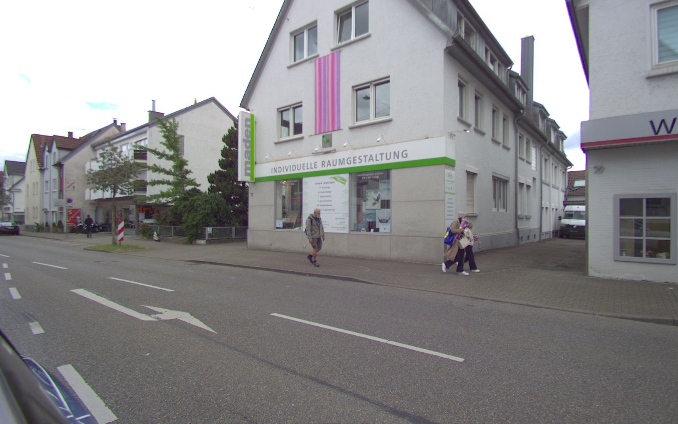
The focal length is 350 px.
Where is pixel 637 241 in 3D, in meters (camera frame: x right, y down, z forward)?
(7.11, 0.70, 8.24)

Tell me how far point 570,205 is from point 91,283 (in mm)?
30836

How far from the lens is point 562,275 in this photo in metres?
8.58

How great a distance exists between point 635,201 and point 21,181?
3000 inches

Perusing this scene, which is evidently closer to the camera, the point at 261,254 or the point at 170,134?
the point at 261,254

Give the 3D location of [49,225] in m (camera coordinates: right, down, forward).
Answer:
(-33.04, 1.63, 40.91)

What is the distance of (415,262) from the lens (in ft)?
36.5

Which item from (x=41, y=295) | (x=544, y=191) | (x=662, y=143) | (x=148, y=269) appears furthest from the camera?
(x=544, y=191)

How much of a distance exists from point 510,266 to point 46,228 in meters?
48.8

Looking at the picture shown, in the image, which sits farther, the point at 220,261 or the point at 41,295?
the point at 220,261

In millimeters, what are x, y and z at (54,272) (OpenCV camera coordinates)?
(-8178, 1745, 10317)

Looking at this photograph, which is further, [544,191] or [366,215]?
[544,191]

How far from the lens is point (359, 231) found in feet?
42.3

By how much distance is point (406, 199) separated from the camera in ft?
37.7

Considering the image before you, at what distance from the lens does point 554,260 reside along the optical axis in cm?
1085

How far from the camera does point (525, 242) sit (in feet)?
62.8

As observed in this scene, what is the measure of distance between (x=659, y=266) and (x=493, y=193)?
727 centimetres

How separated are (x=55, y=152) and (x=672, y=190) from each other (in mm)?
50987

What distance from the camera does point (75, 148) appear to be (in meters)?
40.7

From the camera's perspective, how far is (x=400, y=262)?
11.4 metres

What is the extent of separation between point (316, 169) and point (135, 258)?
336 inches

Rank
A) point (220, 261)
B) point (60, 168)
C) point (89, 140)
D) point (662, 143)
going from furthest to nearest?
point (89, 140), point (60, 168), point (220, 261), point (662, 143)

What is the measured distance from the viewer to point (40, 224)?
43.1 meters
